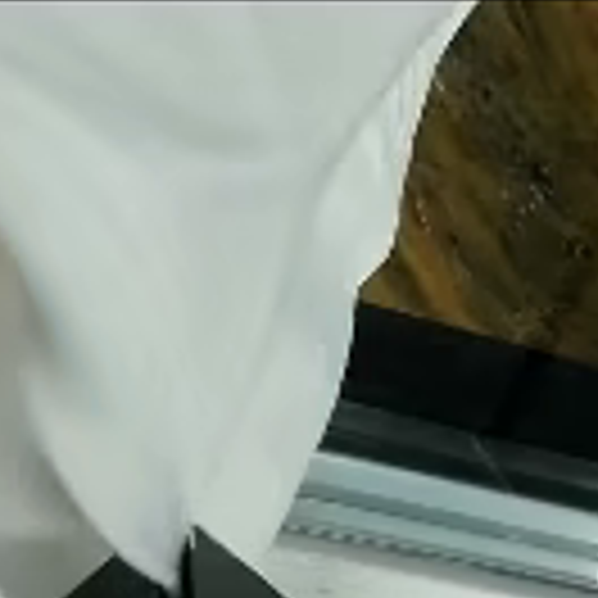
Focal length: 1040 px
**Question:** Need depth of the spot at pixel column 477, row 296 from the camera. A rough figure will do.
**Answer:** 40 cm.

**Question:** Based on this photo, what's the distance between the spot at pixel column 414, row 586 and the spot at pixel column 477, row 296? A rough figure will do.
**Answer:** 14 cm.

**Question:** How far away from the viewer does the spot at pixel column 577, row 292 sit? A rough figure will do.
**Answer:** 41 cm.

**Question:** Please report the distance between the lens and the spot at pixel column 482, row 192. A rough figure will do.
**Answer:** 39 cm.

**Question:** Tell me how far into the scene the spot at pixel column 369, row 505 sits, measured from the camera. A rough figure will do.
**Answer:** 43 cm.

